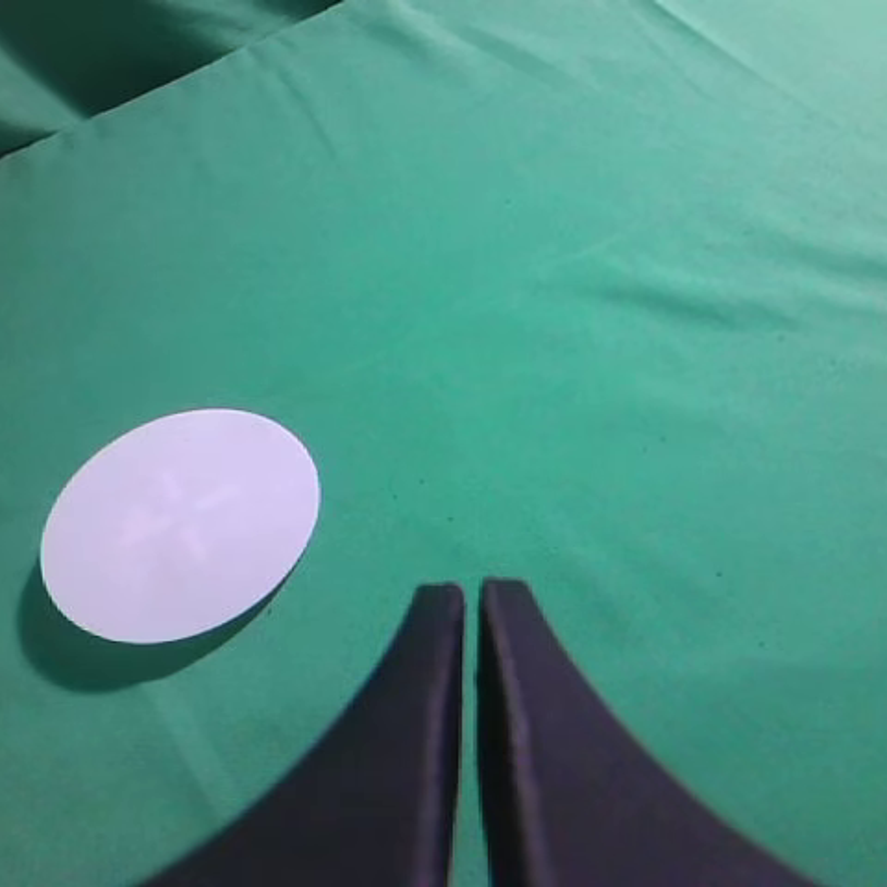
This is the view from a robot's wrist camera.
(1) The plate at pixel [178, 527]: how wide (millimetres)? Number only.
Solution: 117
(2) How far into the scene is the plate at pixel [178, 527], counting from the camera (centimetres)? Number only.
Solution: 38.7
